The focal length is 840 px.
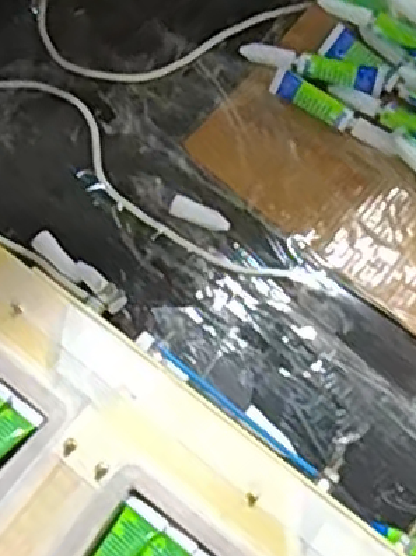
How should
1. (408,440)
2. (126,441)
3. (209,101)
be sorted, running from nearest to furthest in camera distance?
(126,441), (408,440), (209,101)

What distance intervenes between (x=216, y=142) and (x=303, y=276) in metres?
0.089

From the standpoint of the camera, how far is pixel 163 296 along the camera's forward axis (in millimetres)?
439

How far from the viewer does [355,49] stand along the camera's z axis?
46.0cm

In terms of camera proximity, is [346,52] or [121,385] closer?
[121,385]

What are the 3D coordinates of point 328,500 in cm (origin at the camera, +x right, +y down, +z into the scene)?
(5.3, 9.7, 37.9)

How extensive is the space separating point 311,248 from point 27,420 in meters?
0.166

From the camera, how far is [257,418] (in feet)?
1.369

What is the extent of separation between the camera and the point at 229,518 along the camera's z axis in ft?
1.237

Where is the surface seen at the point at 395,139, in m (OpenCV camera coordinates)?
(0.100, -0.074, 0.440)

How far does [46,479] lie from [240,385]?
0.343ft

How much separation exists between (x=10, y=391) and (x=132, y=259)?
93mm

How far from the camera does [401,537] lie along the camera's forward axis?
1.285 ft

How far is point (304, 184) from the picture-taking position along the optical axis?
454 mm

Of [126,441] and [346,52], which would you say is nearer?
[126,441]

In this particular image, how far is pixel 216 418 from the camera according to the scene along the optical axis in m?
0.388

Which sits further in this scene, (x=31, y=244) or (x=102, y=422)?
(x=31, y=244)

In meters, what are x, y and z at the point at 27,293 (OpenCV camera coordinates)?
(-0.084, 0.007, 0.398)

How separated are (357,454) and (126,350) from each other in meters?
0.125

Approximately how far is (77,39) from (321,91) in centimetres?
14.4

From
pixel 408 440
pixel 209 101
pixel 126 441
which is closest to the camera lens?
pixel 126 441

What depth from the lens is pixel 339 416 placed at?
42.7 centimetres

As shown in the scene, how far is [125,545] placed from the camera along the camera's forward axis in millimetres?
375
